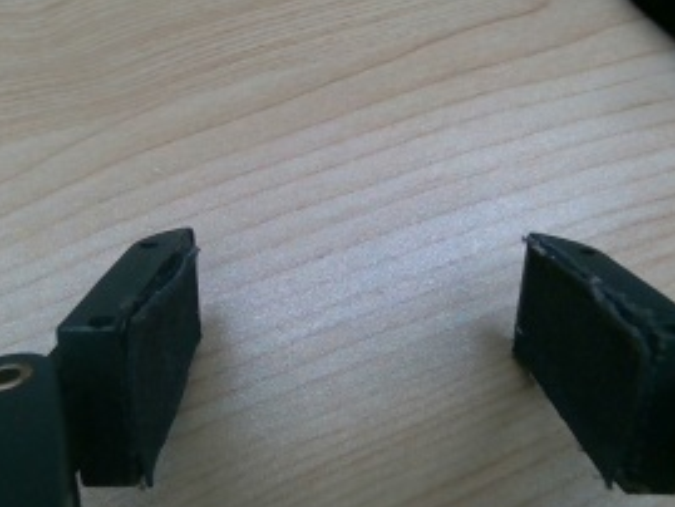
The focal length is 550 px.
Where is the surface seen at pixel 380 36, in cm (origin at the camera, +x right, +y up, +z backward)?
(1.2, 6.0, -15.0)

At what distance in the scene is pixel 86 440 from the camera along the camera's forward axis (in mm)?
63

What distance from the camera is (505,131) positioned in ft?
0.445

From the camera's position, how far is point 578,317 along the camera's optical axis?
81 mm

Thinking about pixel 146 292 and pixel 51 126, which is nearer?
pixel 146 292

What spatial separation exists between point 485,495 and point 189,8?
142 millimetres

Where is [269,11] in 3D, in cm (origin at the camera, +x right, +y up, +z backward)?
(-1.9, 6.9, -15.3)

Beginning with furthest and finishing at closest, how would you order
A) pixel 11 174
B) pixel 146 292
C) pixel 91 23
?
pixel 91 23, pixel 11 174, pixel 146 292

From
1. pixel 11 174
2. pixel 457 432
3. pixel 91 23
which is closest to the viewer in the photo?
pixel 457 432

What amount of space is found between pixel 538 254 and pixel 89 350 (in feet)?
0.224

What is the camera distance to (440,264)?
117 millimetres

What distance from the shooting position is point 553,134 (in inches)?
5.36

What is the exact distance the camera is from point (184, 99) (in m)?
0.135

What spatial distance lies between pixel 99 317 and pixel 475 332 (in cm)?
7.3

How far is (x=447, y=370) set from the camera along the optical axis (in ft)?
0.348

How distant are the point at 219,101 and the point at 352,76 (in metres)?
0.035

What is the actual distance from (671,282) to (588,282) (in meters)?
0.052

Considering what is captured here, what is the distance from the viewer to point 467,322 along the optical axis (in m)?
0.111

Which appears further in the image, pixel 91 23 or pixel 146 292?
pixel 91 23

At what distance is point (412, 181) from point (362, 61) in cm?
4.1

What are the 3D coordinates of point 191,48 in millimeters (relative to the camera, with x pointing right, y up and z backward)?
(-39, 55, -144)

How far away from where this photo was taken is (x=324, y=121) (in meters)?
0.134
